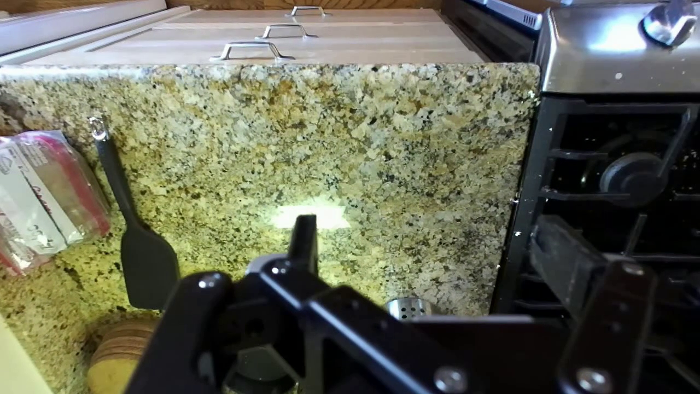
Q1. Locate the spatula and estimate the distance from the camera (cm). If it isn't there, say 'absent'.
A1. column 147, row 262, 67 centimeters

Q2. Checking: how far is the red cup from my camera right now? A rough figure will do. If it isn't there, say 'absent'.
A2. absent

